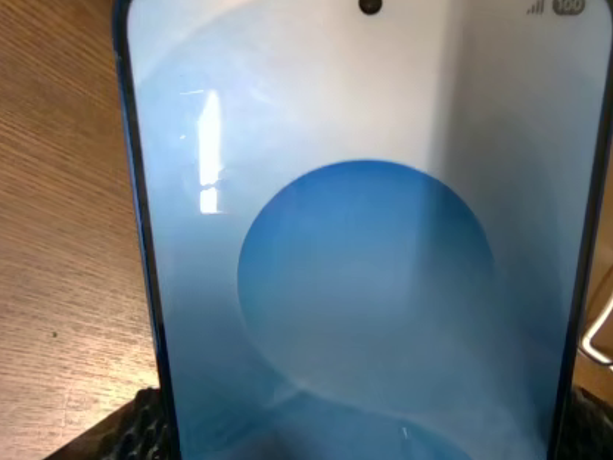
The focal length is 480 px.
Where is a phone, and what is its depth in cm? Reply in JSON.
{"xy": [370, 118], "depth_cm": 7.6}
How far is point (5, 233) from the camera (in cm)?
19.4
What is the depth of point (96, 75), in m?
0.18
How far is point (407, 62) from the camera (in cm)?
7.4
